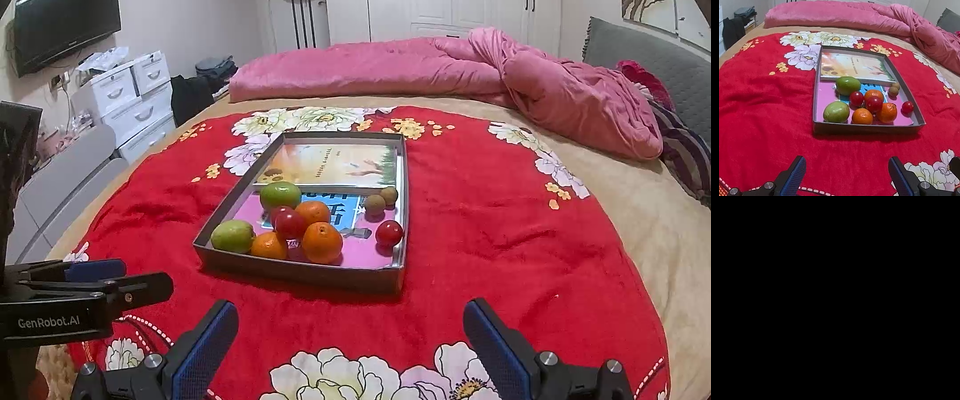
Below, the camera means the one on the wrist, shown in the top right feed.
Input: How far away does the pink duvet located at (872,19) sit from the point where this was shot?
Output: around 28.0 inches
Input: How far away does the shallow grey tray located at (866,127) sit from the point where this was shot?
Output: around 8.5 inches
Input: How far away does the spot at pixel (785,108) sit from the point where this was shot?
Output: around 10.4 inches
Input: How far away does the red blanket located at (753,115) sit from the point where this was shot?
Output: around 9.3 inches
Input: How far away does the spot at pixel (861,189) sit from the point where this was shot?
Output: around 6.6 inches
